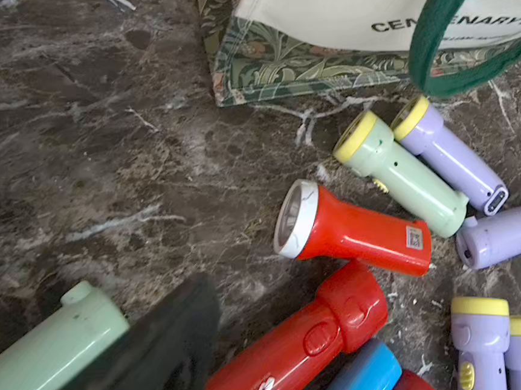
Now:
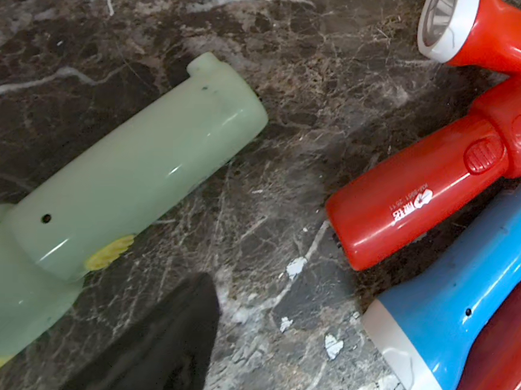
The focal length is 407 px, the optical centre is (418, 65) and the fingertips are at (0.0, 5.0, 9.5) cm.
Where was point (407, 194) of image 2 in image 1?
[252, 385]
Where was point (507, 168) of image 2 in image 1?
[342, 345]
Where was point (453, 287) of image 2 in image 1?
out of view
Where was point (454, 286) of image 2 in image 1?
out of view
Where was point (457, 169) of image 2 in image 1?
[298, 354]
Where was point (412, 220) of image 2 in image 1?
out of view
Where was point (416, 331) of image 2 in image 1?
out of view
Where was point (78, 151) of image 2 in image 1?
out of view
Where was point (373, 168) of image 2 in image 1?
[227, 365]
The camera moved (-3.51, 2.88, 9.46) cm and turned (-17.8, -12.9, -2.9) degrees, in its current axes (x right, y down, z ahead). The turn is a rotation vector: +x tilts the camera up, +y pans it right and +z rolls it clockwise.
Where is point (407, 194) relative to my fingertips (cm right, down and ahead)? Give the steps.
Match in image 1: (252, 385)
Lens distortion: small
With the camera's turn undone = (252, 385) rotated by (17.8, 12.9, 2.9) degrees = (359, 200)
Disparity in x = 359 - 407 = -48 px
Pixels from centre = 359 - 418 = -59 px
Depth = (focal length * move right - pixels from centre * move ahead) / disparity = (407 * (-3.51) - (-59) * 9.46) / (-48) = (-1428.57 - (-558.14)) / (-48) = -870.43 / (-48) = 18.1 cm
Right of the camera ~ -0.5 cm
Down from the camera ~ 5.4 cm
From the fingertips = (right, down, depth) - fingertips = (-0.5, 5.4, 18.1) - (0.0, 5.0, 9.5) = (-0.5, 0.4, 8.6) cm
Is that point where the fingertips would close? no
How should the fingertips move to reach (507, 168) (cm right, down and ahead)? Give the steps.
Match in image 1: (342, 345)
Lens distortion: small
With the camera's turn undone = (342, 345) rotated by (17.8, 12.9, 2.9) degrees = (430, 183)
Disparity in x = 430 - 507 = -77 px
Pixels from centre = 430 - 418 = 12 px
Depth = (focal length * move right - pixels from centre * move ahead) / disparity = (407 * (-3.51) - 12 * 9.46) / (-77) = (-1428.57 - 113.52) / (-77) = -1542.09 / (-77) = 20.0 cm
Right of the camera ~ 4.4 cm
Down from the camera ~ 4.7 cm
From the fingertips = (right, down, depth) - fingertips = (4.4, 4.7, 20.0) - (0.0, 5.0, 9.5) = (4.4, -0.3, 10.5) cm
Is that point where the fingertips would close? no
